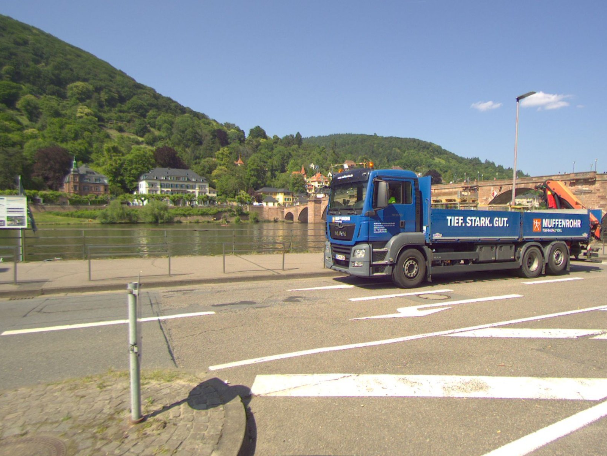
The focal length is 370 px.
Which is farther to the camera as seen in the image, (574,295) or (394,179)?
(394,179)

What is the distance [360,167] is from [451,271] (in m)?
4.95

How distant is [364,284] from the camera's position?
9.61 meters

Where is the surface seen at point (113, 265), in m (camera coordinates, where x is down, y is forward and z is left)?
(1.12, 11.82, 5.84)

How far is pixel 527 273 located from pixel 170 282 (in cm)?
1083

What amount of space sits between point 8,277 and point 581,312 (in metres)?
13.0

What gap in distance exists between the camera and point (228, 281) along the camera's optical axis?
33.6 feet

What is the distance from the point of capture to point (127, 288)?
31.2 feet

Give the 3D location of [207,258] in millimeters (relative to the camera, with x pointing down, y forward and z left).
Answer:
(1056, 13806, 3489)

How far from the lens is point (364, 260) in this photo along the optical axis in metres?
9.38

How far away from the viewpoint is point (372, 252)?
9.60 meters

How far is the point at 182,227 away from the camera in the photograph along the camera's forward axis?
48.8 ft

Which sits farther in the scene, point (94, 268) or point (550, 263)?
point (550, 263)

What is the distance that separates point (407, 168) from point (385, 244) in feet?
6.86

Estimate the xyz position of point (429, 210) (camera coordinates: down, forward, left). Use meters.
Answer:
(-0.45, 10.00, -3.42)

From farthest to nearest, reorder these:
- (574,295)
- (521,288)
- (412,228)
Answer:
(412,228)
(521,288)
(574,295)

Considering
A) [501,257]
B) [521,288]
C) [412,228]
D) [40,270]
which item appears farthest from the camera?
[501,257]

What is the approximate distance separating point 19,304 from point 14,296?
1.29 meters

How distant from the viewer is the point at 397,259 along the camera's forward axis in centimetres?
957

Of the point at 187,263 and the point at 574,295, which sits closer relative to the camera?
the point at 574,295

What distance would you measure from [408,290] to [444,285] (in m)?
1.35

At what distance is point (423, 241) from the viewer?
9.99 metres

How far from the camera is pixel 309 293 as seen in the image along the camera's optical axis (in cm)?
841
